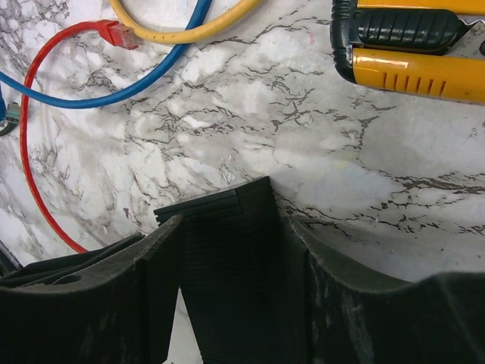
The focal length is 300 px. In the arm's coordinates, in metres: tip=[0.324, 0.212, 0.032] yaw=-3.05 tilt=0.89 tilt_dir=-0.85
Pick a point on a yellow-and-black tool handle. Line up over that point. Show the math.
Yellow-and-black tool handle: at (389, 43)
Where the gripper would land: (233, 223)
Offset right in the picture: about 0.068 m
Offset up in the picture: about 0.072 m
Picture right, in the arm's axes = (cos(yaw), sin(yaw)) = (cos(-3.05), sin(-3.05)) = (-0.996, -0.091)
Picture up, in the arm's axes = (-sin(yaw), cos(yaw)) = (0.091, -0.996)
Move = offset right * picture right + offset up * picture up = 0.068 * (-0.996, -0.091) + 0.072 * (0.091, -0.996) = (-0.061, -0.078) m
Goal = tip + move = (0.324, 0.212) + (-0.061, -0.078) = (0.263, 0.134) m
Length of the move = sqrt((-0.061)^2 + (-0.078)^2) = 0.099 m
Already lined up (within 0.02 m)? 0.099 >= 0.02, so no
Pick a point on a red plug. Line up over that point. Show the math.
Red plug: at (118, 34)
Where the gripper would land: (233, 223)
Offset right in the picture: about -0.088 m
Offset up in the picture: about 0.104 m
Picture right, in the arm's axes = (cos(yaw), sin(yaw)) = (cos(-3.05), sin(-3.05)) = (-0.996, -0.091)
Picture up, in the arm's axes = (-sin(yaw), cos(yaw)) = (0.091, -0.996)
Move = offset right * picture right + offset up * picture up = -0.088 * (-0.996, -0.091) + 0.104 * (0.091, -0.996) = (0.097, -0.096) m
Goal = tip + move = (0.324, 0.212) + (0.097, -0.096) = (0.421, 0.116) m
Length of the move = sqrt(0.097^2 + (-0.096)^2) = 0.136 m
Already lined up (within 0.02 m)? 0.136 >= 0.02, so no
